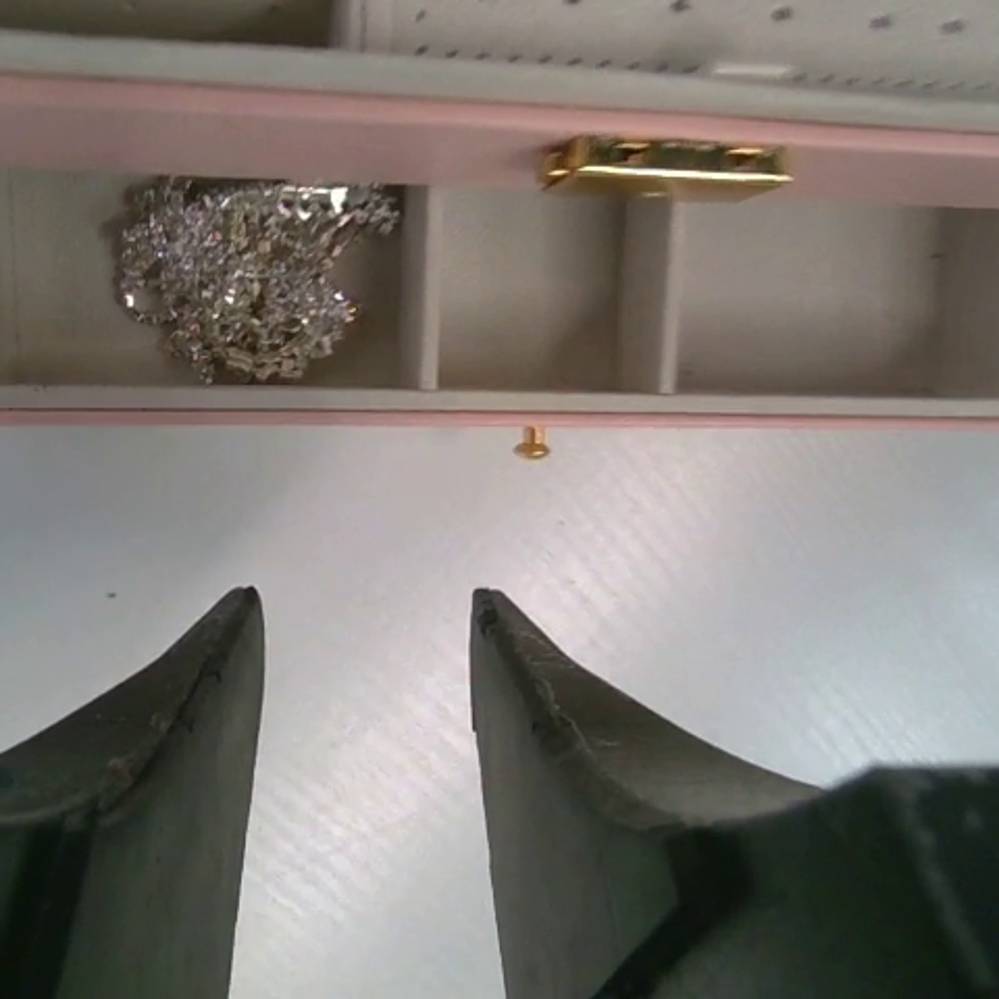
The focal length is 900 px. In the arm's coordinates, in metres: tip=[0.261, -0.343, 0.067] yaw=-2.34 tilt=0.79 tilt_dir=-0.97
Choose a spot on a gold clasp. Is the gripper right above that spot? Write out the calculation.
Gold clasp: pixel (664, 163)
Where the gripper would land: (321, 554)
Gap right in the picture ~ 0.041 m
Gap up in the picture ~ 0.069 m
Picture right, in the arm's axes = (cos(yaw), sin(yaw)) = (cos(-2.34), sin(-2.34)) = (-0.696, -0.718)
Picture up, in the arm's axes = (-sin(yaw), cos(yaw)) = (0.718, -0.696)
Move = gap right * picture right + gap up * picture up = 0.041 * (-0.696, -0.718) + 0.069 * (0.718, -0.696) = (0.021, -0.077) m
Goal = tip + move = (0.261, -0.343) + (0.021, -0.077) = (0.282, -0.420) m
Distance to move = sqrt(0.021**2 + (-0.077)**2) = 0.080 m
Lined up (within 0.02 m)? 0.080 >= 0.02, so no
